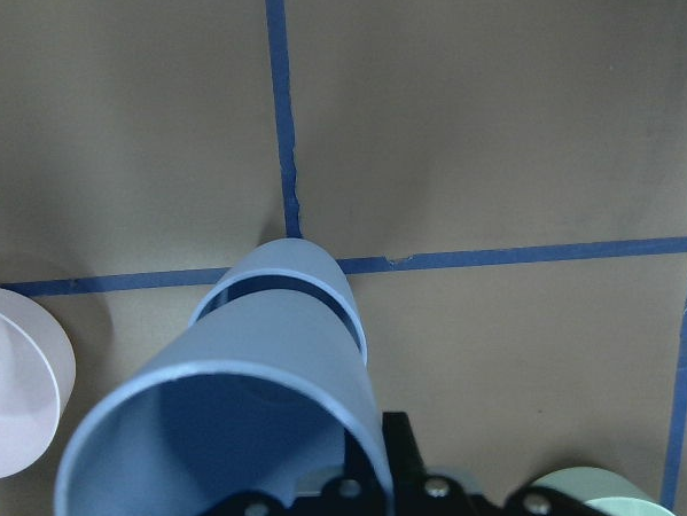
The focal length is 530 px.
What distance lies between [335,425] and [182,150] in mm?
180

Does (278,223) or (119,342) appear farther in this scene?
(119,342)

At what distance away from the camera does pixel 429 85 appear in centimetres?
29.2

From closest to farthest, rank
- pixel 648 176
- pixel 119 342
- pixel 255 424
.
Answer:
pixel 255 424, pixel 648 176, pixel 119 342

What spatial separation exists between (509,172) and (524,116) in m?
0.032

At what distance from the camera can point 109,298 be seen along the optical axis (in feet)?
1.072

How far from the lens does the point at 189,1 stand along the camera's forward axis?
0.280 meters

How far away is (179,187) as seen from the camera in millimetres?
308

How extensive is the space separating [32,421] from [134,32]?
9.88 inches

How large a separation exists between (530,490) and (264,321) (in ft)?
0.280

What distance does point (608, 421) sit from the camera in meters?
0.353

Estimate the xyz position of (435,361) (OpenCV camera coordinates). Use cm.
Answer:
(5.8, 6.6, 33.9)

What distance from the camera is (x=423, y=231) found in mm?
315

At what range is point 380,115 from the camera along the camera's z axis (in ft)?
0.974

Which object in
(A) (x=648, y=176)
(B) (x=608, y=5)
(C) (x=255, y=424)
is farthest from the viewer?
(A) (x=648, y=176)

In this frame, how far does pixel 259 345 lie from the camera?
0.139m

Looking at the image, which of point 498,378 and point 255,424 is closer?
point 255,424

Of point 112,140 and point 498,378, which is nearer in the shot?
point 112,140

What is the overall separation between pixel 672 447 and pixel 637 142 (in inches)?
8.20

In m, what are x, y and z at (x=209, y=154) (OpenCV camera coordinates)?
(-0.077, -0.059, 0.303)

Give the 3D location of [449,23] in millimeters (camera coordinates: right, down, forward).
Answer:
(56, -125, 283)

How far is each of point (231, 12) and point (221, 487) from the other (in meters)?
0.233

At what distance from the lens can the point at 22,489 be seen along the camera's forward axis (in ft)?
1.188
